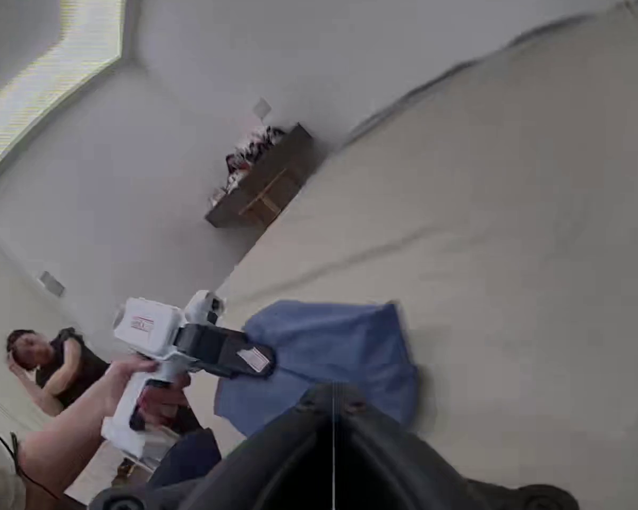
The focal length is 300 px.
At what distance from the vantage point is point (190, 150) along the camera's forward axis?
2.30 metres

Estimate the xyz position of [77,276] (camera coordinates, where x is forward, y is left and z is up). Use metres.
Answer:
(1.861, 1.880, -0.151)

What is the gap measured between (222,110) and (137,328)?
2213 mm

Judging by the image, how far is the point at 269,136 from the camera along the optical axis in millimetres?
1897

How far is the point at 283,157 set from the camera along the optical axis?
175.6 cm

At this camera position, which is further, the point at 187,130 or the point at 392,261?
the point at 187,130

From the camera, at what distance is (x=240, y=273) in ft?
3.69

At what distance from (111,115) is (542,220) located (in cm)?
286.4

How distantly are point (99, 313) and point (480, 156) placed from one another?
2565 mm

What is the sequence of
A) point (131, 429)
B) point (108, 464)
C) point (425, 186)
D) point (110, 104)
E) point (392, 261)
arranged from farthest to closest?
point (110, 104) → point (108, 464) → point (425, 186) → point (392, 261) → point (131, 429)

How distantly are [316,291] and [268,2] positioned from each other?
1539mm

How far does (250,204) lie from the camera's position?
169.9 cm

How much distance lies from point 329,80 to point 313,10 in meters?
0.40

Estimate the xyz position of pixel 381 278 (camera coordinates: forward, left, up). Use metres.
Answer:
(0.450, -0.094, -0.035)

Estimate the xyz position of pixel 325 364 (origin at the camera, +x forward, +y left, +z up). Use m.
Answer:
(0.277, -0.006, -0.105)

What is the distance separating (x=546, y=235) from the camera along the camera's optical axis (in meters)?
0.27

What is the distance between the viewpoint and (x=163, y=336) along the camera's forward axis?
324 millimetres

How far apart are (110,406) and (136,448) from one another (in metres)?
0.07

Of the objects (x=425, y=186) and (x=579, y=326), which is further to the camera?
(x=425, y=186)

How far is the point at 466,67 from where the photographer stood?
3.254ft

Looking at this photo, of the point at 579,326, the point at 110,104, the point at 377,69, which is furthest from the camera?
the point at 110,104

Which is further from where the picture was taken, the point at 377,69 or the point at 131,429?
the point at 377,69

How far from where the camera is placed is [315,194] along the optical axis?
3.768ft
